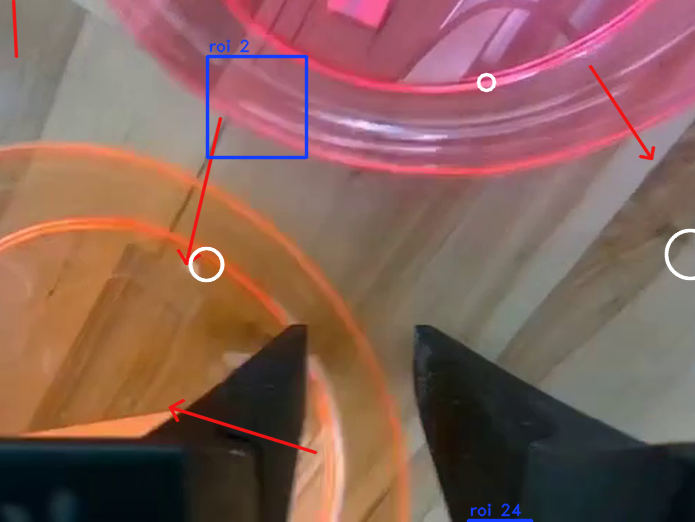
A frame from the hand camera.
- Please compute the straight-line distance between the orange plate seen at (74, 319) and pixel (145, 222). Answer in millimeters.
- About 35 mm
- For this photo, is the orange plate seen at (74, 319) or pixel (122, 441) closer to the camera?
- Pixel (122, 441)
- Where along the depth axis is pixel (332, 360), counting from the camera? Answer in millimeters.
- About 120 mm
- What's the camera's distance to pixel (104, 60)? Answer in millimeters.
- About 109 mm
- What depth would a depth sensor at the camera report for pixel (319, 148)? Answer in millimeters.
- About 110 mm
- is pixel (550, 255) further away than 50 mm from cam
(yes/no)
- Yes
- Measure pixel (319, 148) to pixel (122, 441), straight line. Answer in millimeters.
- About 86 mm
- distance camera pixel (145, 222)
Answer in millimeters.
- About 116 mm
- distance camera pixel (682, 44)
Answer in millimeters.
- About 102 mm
